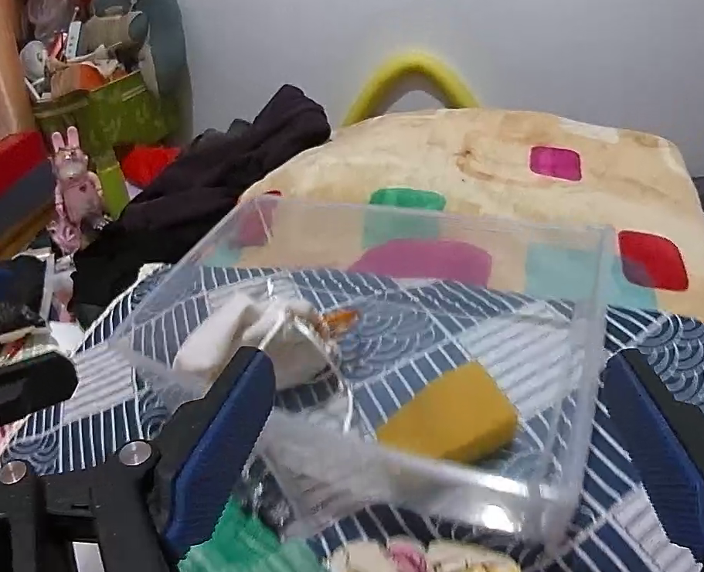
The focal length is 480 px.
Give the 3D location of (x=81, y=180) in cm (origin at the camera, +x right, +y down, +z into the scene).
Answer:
(-67.4, -23.2, 101.9)

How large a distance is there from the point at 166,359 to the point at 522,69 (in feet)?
4.710

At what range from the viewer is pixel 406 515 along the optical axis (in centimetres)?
21.9

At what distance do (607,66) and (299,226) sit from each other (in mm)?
1376

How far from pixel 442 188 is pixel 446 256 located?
0.342 metres

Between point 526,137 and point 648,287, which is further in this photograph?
point 526,137

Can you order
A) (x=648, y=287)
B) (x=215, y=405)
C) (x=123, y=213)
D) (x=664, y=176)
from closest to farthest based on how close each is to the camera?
(x=215, y=405)
(x=648, y=287)
(x=664, y=176)
(x=123, y=213)

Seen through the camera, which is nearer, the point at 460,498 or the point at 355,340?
the point at 460,498

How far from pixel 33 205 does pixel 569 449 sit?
130.1 centimetres

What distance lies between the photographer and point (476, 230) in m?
0.280

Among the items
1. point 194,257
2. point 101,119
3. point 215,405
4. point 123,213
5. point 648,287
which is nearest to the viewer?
point 215,405

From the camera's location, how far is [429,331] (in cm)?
30.9

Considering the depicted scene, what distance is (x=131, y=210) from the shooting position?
0.812 meters

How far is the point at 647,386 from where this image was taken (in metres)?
0.085

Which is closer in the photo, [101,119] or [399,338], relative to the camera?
[399,338]

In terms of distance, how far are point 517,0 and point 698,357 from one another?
1.365 m

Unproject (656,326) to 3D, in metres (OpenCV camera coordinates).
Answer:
(0.191, 0.031, 0.260)

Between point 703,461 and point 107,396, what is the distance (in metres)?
0.366

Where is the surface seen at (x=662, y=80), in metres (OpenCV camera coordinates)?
(0.980, -0.653, 1.190)

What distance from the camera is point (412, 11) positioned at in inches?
52.35

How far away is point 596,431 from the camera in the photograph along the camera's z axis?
0.225m

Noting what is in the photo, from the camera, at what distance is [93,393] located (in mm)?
332

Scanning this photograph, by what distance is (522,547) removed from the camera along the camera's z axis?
19.3cm
